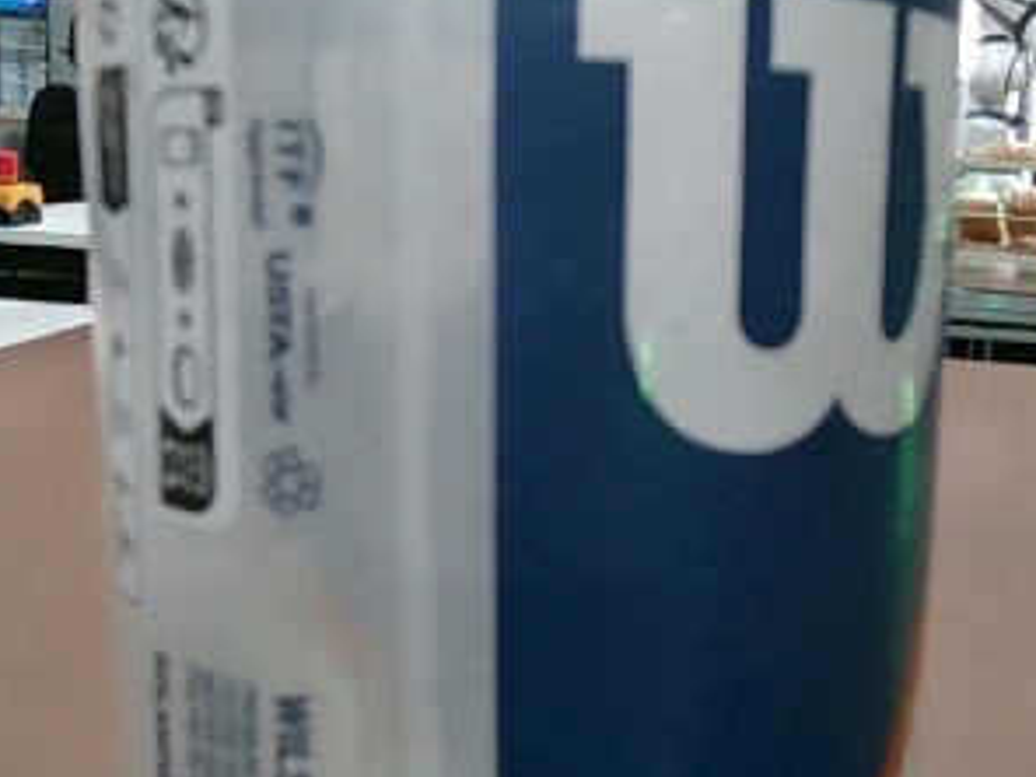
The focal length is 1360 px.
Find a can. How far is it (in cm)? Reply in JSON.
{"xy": [540, 442], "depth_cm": 8.8}
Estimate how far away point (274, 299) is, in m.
0.088
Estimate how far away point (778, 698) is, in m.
0.095
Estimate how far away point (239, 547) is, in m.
0.092
